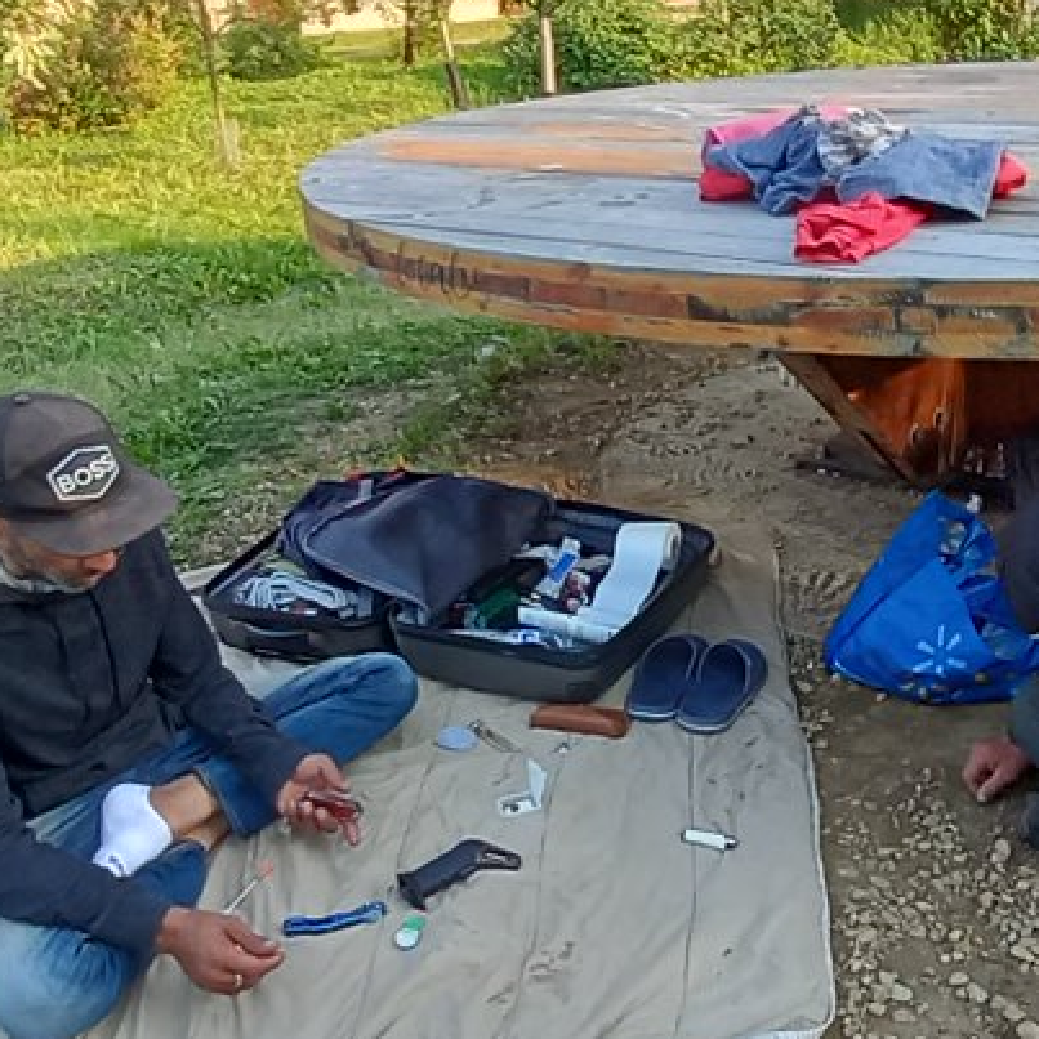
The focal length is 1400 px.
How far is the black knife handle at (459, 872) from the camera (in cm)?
253.9
